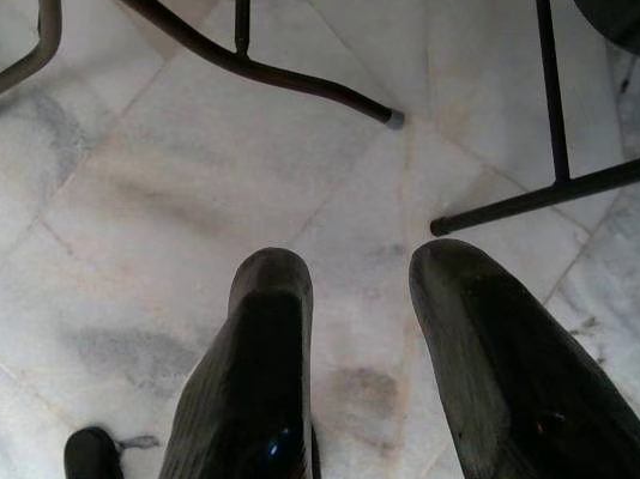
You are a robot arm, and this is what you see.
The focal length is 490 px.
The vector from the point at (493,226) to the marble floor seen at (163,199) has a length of 18.3 inches.
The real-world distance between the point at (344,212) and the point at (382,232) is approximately 2.4 inches.
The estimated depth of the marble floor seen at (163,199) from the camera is 26.9 inches.
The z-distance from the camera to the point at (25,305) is 26.2 inches.
